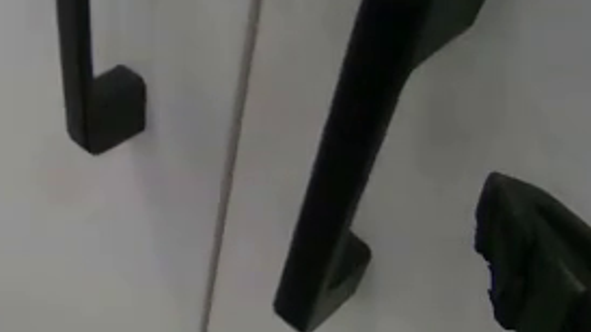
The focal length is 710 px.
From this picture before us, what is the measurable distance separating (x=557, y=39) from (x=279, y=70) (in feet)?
0.194

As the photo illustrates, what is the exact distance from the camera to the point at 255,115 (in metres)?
0.166

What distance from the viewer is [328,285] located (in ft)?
0.498

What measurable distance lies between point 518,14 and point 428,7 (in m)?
0.020

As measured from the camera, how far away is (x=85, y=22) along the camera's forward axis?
0.165 meters

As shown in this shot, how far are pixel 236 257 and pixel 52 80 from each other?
8.5 cm

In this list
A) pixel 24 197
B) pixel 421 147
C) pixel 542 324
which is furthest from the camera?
pixel 24 197

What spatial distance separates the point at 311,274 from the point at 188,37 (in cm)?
6.4

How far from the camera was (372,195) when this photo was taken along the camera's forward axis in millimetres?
156

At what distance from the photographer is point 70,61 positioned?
173 millimetres

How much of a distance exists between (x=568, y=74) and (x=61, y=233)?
218mm

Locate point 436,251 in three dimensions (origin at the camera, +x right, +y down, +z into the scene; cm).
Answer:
(2.8, 1.8, 15.0)

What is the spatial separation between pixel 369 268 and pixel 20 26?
136mm

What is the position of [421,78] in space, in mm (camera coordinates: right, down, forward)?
(22, -15, 135)

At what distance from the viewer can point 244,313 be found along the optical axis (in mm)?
213

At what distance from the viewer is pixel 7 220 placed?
12.62 inches

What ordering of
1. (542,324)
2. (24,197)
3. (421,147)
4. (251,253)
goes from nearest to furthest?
(542,324) → (421,147) → (251,253) → (24,197)

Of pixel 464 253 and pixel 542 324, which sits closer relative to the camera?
pixel 542 324

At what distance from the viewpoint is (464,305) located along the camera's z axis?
151 mm

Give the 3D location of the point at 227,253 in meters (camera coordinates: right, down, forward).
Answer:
(-0.020, 0.026, 0.203)

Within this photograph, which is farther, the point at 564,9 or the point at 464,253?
the point at 464,253

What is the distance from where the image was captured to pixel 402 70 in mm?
110

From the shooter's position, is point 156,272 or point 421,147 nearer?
point 421,147
